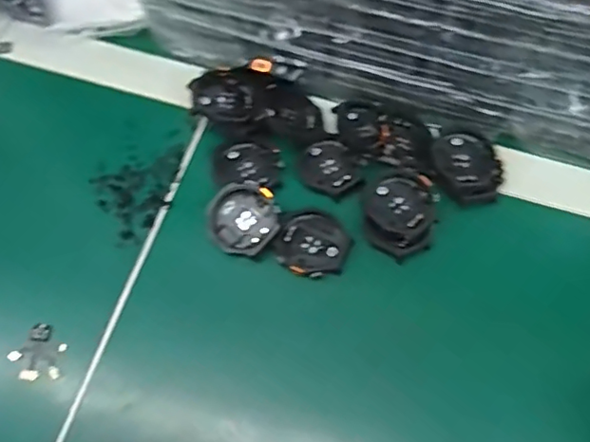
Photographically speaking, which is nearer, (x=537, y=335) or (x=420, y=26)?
(x=420, y=26)

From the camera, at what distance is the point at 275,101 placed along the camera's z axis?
426 millimetres

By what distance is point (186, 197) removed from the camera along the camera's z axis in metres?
0.444

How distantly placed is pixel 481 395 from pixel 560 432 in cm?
7.0

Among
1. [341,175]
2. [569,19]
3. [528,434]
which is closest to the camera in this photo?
[569,19]

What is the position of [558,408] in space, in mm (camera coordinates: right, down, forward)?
(224, 160, 464)

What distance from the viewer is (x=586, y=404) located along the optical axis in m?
0.453

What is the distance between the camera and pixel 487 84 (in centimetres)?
40.4

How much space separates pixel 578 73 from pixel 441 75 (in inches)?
3.59

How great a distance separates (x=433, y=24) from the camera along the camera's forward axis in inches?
14.67

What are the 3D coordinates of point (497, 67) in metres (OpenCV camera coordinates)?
(0.141, -0.106, 0.392)

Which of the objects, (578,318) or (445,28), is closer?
(445,28)

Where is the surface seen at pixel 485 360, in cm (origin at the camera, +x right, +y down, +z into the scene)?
(17.4, 12.8, 50.0)

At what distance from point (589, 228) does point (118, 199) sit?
38.9 centimetres

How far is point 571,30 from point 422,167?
5.06 inches

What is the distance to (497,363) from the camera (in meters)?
0.496

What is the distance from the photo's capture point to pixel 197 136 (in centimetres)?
43.6

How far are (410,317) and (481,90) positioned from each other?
0.219m

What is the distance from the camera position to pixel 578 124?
1.336 ft

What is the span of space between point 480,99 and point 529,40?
59mm

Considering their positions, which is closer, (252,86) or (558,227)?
(252,86)

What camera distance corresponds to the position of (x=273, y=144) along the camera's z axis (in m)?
0.423

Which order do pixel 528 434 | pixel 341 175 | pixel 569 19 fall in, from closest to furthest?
pixel 569 19
pixel 341 175
pixel 528 434
